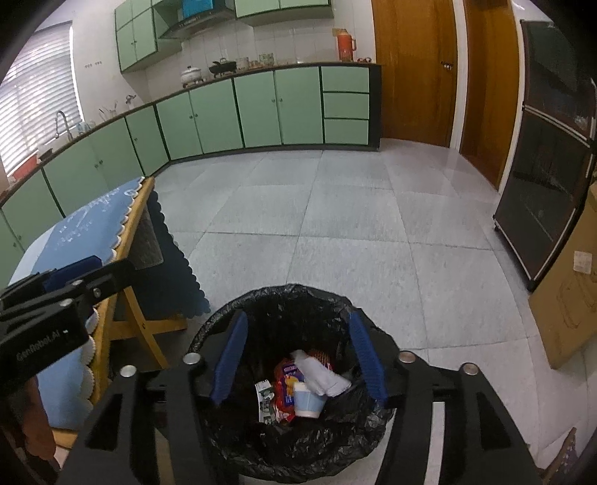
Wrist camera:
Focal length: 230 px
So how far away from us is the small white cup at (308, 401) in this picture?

39.4cm

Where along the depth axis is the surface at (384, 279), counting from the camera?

80.6cm

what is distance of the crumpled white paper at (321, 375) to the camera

43.0cm

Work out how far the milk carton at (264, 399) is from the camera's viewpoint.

46.1cm

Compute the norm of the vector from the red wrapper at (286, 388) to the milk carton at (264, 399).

7.7cm

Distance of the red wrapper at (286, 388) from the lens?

44.0cm

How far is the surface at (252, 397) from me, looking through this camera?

47.1cm

